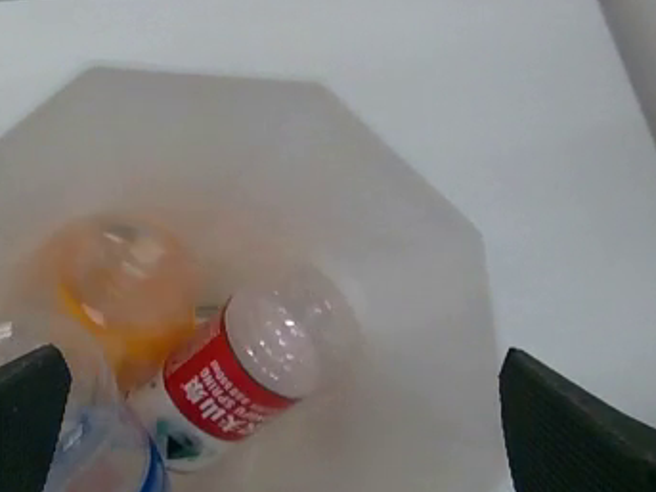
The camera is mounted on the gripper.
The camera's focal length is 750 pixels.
Tell me the distance from the viewpoint to the red-labelled bottle at <243, 380>. Answer in m. The depth is 0.362m.
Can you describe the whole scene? A pale, translucent container with angled sides stands against a plain whitish background and holds several plastic bottles. One has a red and white label with white writing, one behind it looks orange, and a clear one with a bit of blue is at the lower left. Dark gripper fingers reach in at the left and right edges.
Is the point at <469, 14> nearer the camera than the orange bottle at <123, 278> is? Nope.
For this photo, is the point at <333, 397> or the point at <461, 41> closer to the camera? Closer: the point at <333, 397>
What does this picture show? It shows a few plastic bottles inside a pale translucent container, with two dark gripper fingers at the edges of the view.
